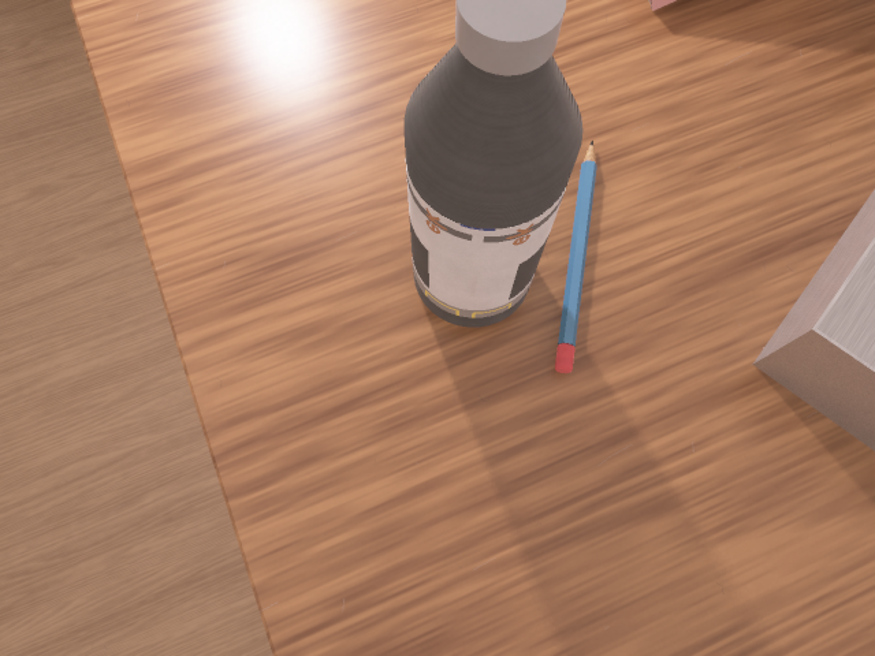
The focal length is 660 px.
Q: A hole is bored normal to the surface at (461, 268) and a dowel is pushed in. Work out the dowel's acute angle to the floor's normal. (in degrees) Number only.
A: 90
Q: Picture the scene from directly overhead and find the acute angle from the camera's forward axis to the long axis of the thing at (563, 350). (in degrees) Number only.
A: 9
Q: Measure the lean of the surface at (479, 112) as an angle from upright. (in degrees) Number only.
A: 27
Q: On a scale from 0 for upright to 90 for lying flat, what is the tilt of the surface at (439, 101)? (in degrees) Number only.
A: 27
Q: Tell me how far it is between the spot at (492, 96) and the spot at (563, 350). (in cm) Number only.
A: 16.4
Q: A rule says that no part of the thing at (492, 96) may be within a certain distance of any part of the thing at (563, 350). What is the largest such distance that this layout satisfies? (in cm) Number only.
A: 1.8
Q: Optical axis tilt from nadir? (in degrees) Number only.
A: 19
